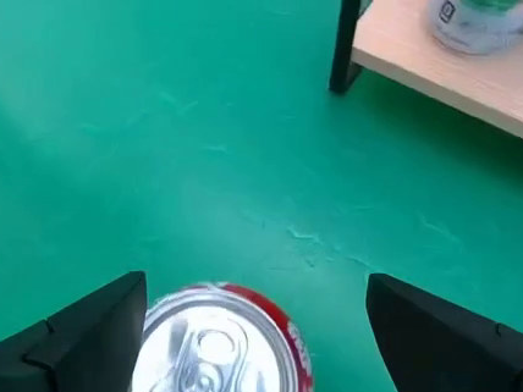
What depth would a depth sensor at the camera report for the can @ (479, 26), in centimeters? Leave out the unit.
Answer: 21.2
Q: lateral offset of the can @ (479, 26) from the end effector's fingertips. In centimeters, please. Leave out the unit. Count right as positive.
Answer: +12.8
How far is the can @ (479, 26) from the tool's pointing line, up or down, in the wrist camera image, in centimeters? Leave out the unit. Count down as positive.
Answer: -8.0
